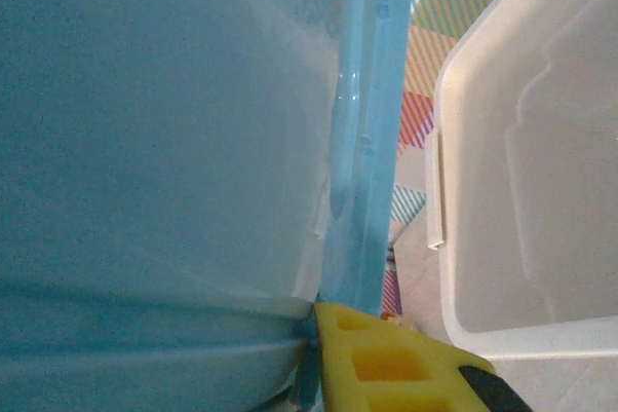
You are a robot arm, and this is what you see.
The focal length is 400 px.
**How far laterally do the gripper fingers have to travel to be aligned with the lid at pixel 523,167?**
Right by 7.4 inches.

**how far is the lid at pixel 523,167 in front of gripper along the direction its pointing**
8.4 inches.

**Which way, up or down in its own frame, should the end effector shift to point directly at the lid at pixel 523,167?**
Down.

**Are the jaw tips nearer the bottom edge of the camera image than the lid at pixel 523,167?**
Yes.

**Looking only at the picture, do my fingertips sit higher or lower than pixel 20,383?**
Higher.

